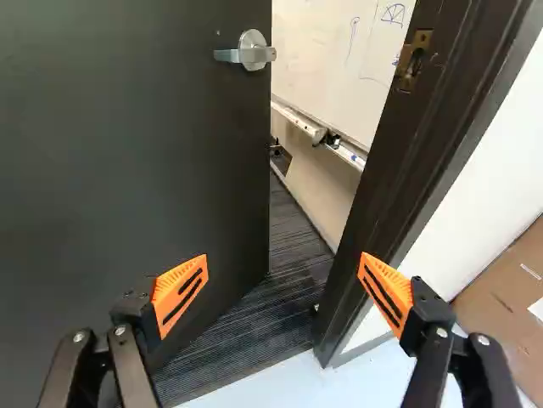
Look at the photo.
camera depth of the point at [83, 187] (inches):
14
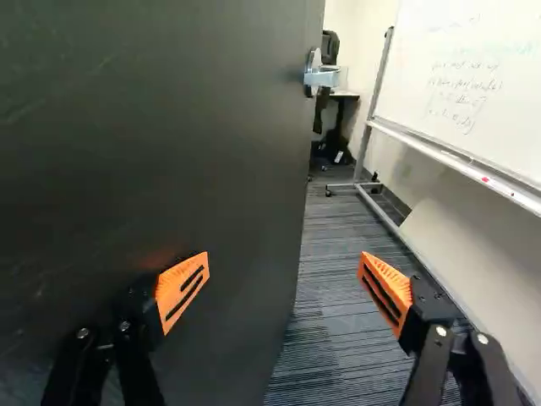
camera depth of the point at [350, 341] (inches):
35
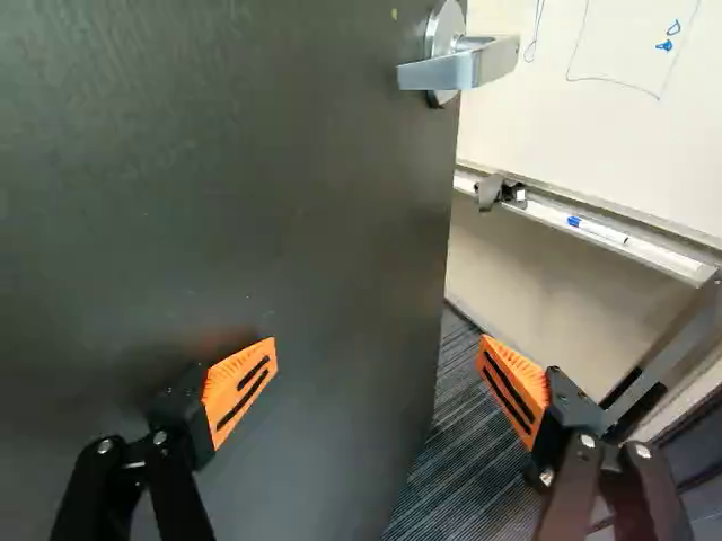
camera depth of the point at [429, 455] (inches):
34
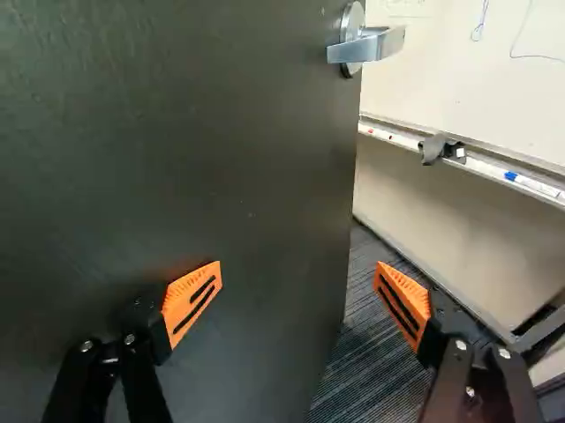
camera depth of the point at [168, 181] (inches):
7
